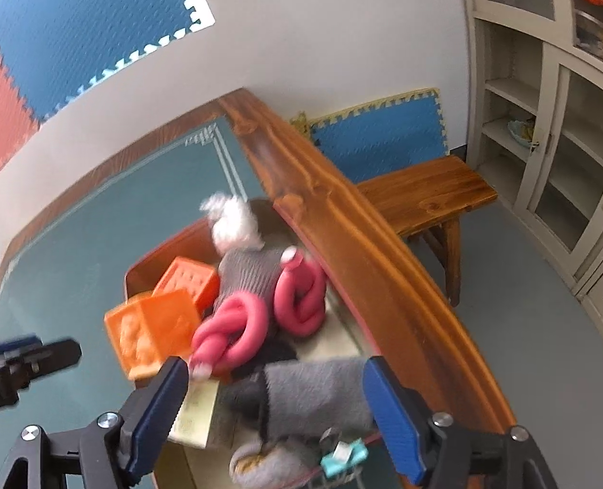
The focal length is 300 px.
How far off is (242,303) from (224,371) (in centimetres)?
5.0

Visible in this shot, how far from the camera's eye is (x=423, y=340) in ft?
0.733

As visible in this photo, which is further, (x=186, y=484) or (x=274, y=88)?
(x=274, y=88)

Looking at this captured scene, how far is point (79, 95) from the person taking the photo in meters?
0.576

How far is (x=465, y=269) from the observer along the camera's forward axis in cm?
103.8

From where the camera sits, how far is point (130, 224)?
0.430 meters

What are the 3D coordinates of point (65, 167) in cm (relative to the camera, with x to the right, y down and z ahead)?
(-70.9, -26.8, 66.4)

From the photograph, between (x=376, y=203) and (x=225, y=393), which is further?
(x=376, y=203)

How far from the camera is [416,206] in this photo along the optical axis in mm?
730

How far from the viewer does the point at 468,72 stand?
3.126 ft

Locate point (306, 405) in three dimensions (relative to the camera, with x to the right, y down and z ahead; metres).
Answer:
(0.004, 0.084, 0.137)

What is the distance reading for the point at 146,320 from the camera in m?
0.168

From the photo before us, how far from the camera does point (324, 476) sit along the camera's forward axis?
0.166 m

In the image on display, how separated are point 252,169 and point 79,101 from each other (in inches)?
25.00

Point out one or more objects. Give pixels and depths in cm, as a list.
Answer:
- pale card packet [197, 414]: 17.1 cm
- wooden bench [424, 192]: 75.6 cm
- table [329, 196]: 36.0 cm

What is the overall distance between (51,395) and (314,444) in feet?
1.212

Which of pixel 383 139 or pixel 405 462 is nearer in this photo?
pixel 405 462

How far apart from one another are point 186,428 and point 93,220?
0.504 meters
